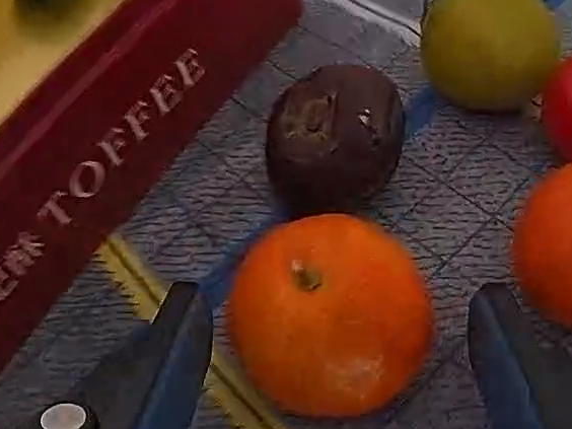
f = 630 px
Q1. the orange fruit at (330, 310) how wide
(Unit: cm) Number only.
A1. 3.8

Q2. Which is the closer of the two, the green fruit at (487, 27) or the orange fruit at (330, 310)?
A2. orange fruit

